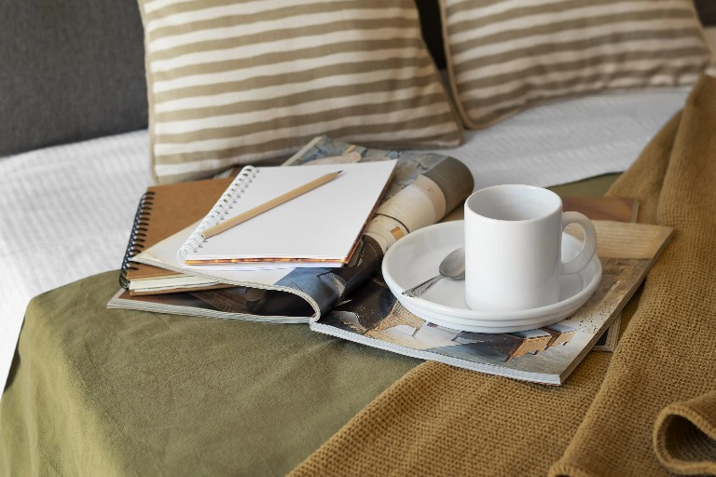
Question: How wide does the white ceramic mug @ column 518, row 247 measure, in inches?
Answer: 3.2 inches.

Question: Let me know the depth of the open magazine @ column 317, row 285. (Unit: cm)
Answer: 86.8 centimeters.

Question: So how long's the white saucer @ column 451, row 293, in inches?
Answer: 5.7 inches.

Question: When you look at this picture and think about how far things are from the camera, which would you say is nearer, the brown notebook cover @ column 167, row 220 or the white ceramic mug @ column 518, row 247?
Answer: The white ceramic mug.

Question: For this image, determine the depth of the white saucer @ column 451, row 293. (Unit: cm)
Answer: 88.2 centimeters.

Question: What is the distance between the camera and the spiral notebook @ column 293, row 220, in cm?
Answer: 94.5 centimeters.

